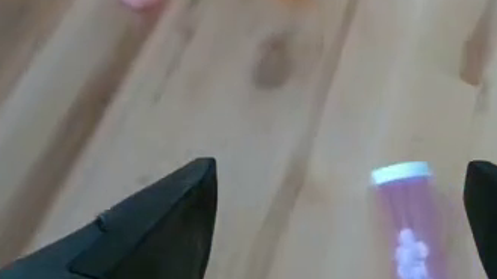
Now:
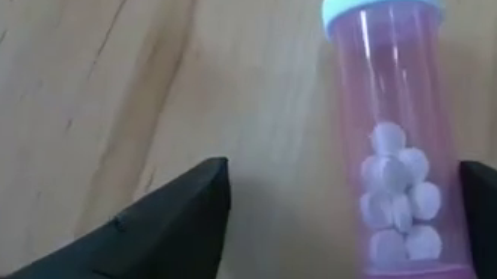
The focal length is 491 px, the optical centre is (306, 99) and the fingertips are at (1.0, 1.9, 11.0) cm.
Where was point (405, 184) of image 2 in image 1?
[417, 260]
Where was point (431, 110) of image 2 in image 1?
[428, 224]
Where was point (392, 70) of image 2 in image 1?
[409, 207]
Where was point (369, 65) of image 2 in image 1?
[402, 209]
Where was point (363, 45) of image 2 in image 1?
[395, 197]
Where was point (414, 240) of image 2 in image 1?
out of view
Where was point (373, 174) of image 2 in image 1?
[402, 255]
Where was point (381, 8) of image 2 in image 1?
[403, 181]
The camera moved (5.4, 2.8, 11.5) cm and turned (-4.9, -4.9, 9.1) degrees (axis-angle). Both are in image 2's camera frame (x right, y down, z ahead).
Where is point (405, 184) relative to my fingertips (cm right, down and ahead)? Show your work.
Same point in image 1: (417, 260)
Lens distortion: small
With the camera's turn undone = (417, 260) rotated by (4.9, 4.9, -9.1) degrees = (480, 195)
Parallax in x = 480 - 405 = 75 px
Pixels from centre = 480 - 306 = 174 px
Depth = (focal length * move right - pixels from centre * move ahead) / parallax = (491 * 5.4 - 174 * 11.5) / 75 = (2651.4 - 2001) / 75 = 650.4 / 75 = 8.7 cm
Right of the camera = (x - centre x) * depth / focal length = (405 - 306) * 8.7 / 491 = 1.8 cm
Down from the camera = (y - centre y) * depth / focal length = (184 - 99) * 8.7 / 491 = 1.5 cm
From the fingertips = (right, down, depth) - fingertips = (1.8, 1.5, 8.7) - (1.0, 1.9, 11.0) = (0.8, -0.4, -2.3) cm
Is that point where the fingertips would close? maybe
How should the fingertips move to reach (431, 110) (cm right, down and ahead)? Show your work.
Same point in image 1: (428, 224)
Lens distortion: small
With the camera's turn undone = (428, 224) rotated by (4.9, 4.9, -9.1) degrees = (486, 159)
Parallax in x = 486 - 431 = 55 px
Pixels from centre = 486 - 306 = 180 px
Depth = (focal length * move right - pixels from centre * move ahead) / parallax = (491 * 5.4 - 180 * 11.5) / 55 = (2651.4 - 2070) / 55 = 581.4 / 55 = 10.6 cm
Right of the camera = (x - centre x) * depth / focal length = (431 - 306) * 10.6 / 491 = 2.7 cm
Down from the camera = (y - centre y) * depth / focal length = (110 - 99) * 10.6 / 491 = 0.2 cm
From the fingertips = (right, down, depth) - fingertips = (2.7, 0.2, 10.6) - (1.0, 1.9, 11.0) = (1.7, -1.7, -0.4) cm
Is that point where the fingertips would close? maybe
